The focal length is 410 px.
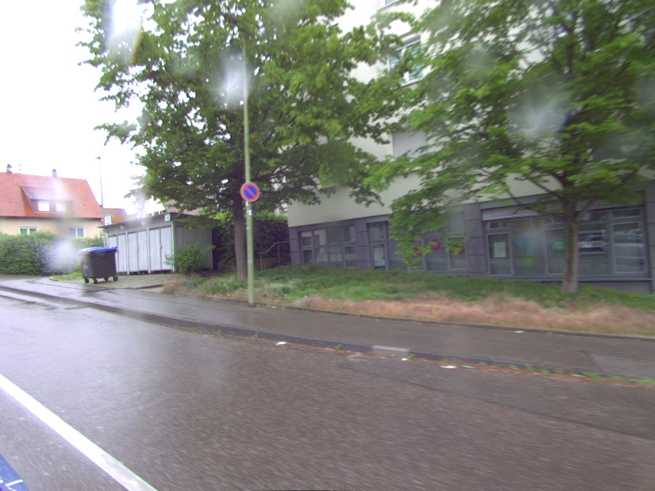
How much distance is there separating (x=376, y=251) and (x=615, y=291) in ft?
22.5

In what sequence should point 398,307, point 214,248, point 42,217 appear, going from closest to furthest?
point 398,307 < point 214,248 < point 42,217

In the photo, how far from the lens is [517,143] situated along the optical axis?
7628 millimetres

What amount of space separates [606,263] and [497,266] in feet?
8.43

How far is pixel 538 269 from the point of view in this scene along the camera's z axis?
11.3 m

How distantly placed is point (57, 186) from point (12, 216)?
25.0ft

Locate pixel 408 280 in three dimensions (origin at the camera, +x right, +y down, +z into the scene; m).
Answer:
(2.26, 0.95, 11.61)

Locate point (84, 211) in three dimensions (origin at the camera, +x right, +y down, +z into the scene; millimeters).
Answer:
(-27931, -3803, 45311)

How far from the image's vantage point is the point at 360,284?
10.5m

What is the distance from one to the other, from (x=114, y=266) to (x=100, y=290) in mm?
1815

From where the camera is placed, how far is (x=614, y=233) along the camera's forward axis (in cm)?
1034

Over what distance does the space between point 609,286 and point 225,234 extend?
12.7 m

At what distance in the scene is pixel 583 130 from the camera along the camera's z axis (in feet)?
21.3

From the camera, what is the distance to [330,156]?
9.20m

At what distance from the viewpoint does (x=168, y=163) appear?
1119cm

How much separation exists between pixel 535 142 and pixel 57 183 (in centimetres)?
5285

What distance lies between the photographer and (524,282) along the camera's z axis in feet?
35.2

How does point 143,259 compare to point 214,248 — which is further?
point 143,259

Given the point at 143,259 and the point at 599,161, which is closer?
the point at 599,161

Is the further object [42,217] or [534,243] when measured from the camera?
[42,217]

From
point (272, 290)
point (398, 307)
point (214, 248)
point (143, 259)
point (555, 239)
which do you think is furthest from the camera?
point (143, 259)

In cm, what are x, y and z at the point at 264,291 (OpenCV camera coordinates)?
(-156, 108, 992)

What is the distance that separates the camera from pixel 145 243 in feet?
53.6
